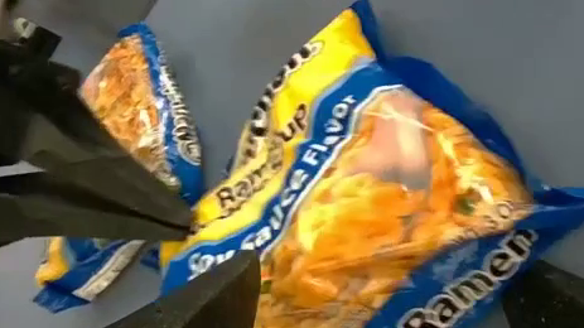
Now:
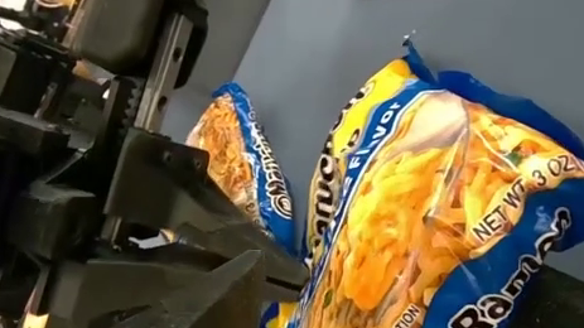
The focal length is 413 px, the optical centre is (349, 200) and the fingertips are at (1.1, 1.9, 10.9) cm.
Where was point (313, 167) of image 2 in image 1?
[243, 120]
